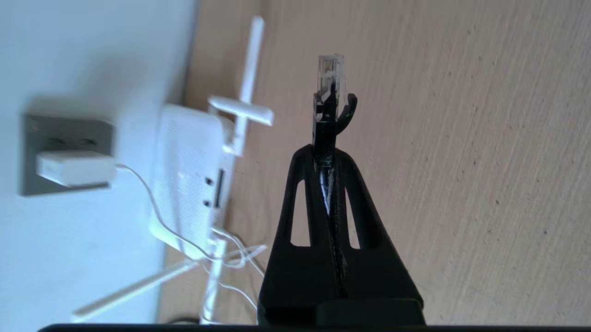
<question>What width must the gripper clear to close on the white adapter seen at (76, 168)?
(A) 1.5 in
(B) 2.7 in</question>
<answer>(A) 1.5 in</answer>
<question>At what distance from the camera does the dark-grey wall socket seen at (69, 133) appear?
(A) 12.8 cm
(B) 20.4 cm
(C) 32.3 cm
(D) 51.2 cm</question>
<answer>(C) 32.3 cm</answer>
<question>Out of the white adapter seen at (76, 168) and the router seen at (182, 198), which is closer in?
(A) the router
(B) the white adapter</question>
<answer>(B) the white adapter</answer>
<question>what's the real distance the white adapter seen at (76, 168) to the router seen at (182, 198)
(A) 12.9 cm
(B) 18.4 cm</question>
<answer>(A) 12.9 cm</answer>
